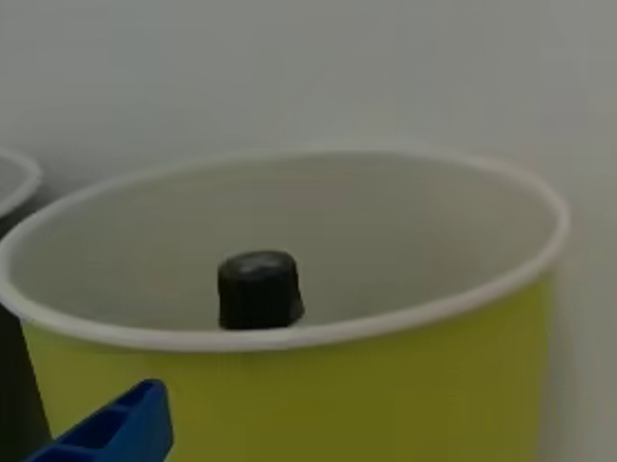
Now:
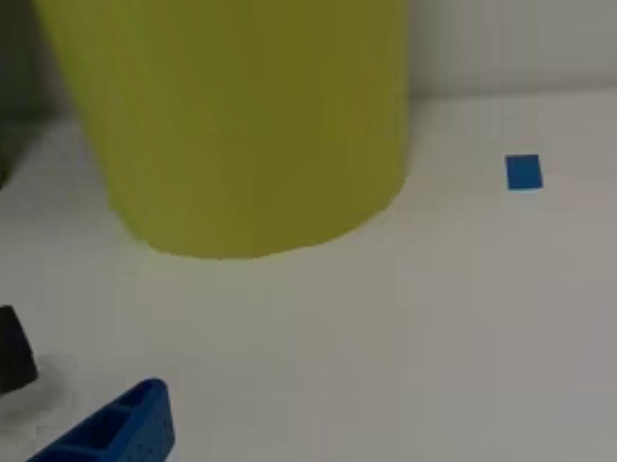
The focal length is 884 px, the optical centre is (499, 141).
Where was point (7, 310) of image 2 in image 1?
out of view
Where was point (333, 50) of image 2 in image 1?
out of view
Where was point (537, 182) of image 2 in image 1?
out of view
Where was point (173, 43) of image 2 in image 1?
out of view
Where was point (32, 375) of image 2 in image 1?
out of view
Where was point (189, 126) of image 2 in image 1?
out of view
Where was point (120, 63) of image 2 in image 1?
out of view
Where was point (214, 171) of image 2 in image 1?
out of view
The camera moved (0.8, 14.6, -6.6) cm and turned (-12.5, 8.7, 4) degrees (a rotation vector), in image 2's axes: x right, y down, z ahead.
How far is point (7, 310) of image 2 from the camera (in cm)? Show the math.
Same point in image 1: out of view, so can't triangulate
Depth by eye: about 31.4 cm
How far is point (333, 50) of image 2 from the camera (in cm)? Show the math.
Same point in image 1: out of view, so can't triangulate
Depth by eye: about 39.0 cm
